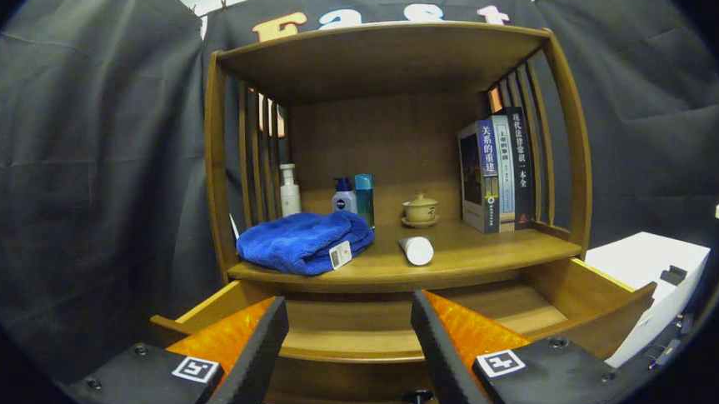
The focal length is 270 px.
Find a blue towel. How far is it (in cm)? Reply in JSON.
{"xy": [287, 243], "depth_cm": 33.8}
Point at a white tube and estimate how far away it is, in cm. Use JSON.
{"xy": [417, 247], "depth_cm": 36.8}
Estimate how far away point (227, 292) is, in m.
0.328
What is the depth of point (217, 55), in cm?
37.8
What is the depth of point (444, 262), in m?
0.362
